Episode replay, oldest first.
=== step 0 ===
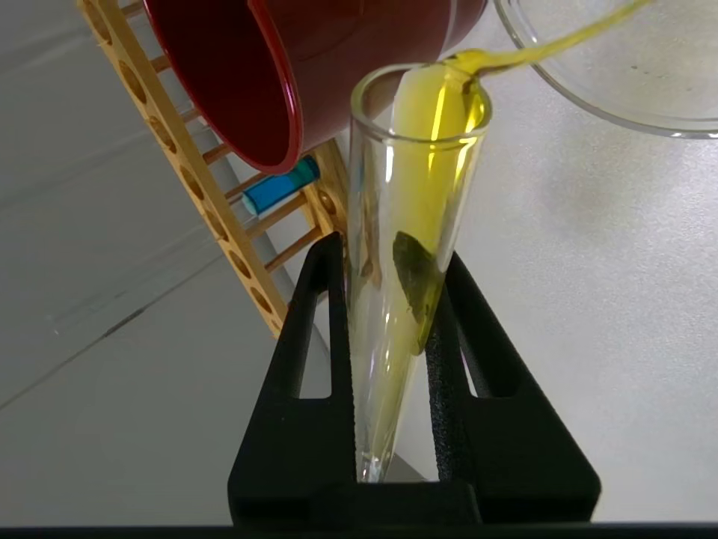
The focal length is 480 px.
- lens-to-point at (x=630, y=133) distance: 0.160 m.
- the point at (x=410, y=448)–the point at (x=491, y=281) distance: 0.420 m.
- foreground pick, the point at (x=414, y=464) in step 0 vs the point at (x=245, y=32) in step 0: The point at (x=245, y=32) in step 0.
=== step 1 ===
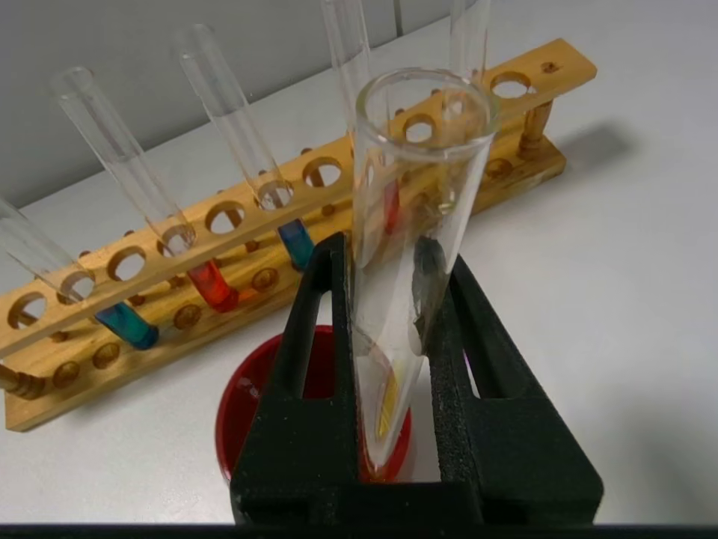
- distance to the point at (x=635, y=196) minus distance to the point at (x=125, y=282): 0.080 m.
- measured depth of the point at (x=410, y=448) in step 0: 0.625 m.
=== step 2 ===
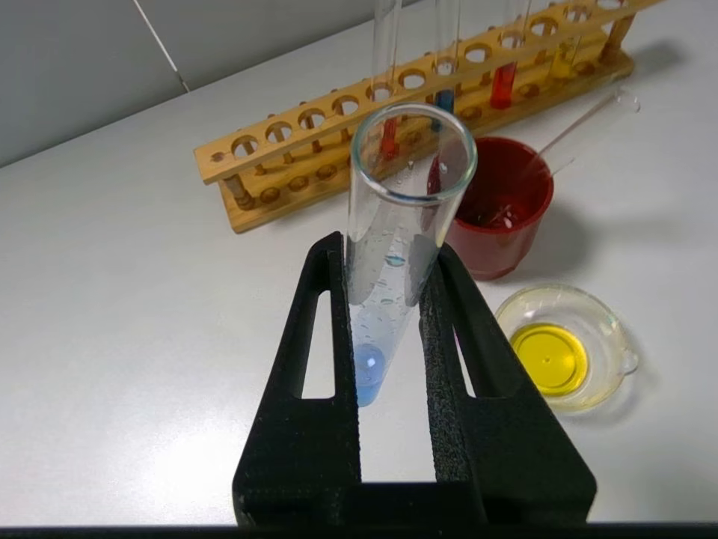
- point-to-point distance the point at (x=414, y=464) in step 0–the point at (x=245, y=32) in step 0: 0.611 m.
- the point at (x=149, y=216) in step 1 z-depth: 0.235 m.
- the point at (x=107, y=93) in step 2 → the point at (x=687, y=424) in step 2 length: 0.633 m.
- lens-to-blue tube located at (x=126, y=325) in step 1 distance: 0.293 m.
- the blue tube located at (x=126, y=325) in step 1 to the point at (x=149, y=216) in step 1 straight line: 0.093 m.
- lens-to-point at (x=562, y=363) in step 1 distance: 0.285 m.
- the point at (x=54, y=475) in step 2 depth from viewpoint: 0.384 m.
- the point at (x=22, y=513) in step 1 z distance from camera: 0.290 m.
